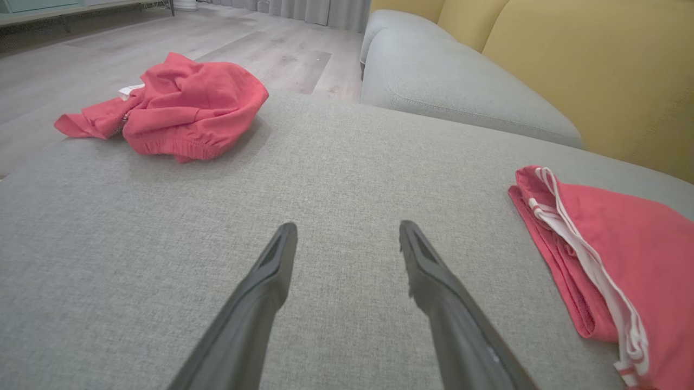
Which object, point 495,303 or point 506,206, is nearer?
point 495,303

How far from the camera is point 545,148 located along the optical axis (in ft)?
1.341

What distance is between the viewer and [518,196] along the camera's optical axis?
268mm

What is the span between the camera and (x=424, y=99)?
2.131 feet

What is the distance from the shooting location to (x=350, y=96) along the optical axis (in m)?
1.497

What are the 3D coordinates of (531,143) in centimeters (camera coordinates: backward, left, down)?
(-41.5, -29.5, -9.9)

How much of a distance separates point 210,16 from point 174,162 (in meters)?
3.236

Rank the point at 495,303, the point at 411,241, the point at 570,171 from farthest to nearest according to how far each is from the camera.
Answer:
the point at 570,171 > the point at 495,303 > the point at 411,241

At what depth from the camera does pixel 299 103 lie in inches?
15.15

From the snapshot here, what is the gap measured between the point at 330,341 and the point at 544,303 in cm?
16.1

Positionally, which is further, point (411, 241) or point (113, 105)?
point (113, 105)

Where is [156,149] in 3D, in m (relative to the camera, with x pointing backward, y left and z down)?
(-0.228, 0.167, -0.050)

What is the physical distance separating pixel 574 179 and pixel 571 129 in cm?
49.4

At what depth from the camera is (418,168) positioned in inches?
11.47

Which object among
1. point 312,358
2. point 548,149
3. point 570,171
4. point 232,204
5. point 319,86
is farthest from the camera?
point 319,86

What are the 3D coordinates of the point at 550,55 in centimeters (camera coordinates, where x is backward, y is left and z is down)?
(-91.6, -72.9, -54.2)

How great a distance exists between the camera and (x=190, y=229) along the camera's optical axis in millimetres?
192

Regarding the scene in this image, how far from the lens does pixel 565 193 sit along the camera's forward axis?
0.792 ft

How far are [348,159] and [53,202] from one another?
251 mm

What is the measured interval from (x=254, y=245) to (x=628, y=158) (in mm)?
894

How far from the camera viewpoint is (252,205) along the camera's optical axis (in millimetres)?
217

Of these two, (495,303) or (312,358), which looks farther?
(495,303)

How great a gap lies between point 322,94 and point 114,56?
1.212 metres
